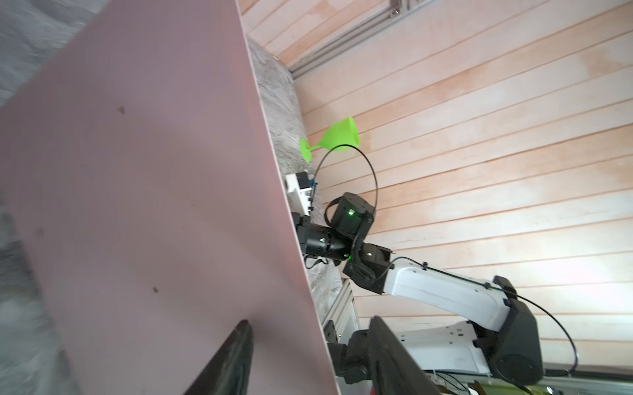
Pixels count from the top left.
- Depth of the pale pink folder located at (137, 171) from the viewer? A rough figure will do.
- Around 110 millimetres
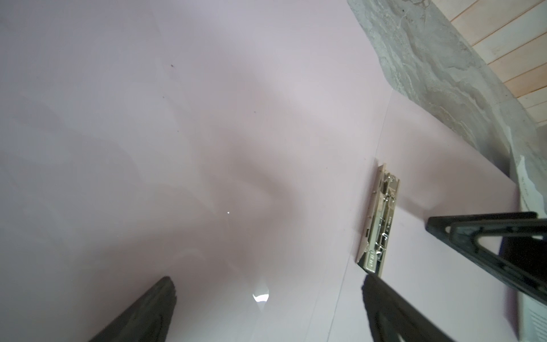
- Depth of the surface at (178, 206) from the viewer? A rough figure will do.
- Around 123 millimetres
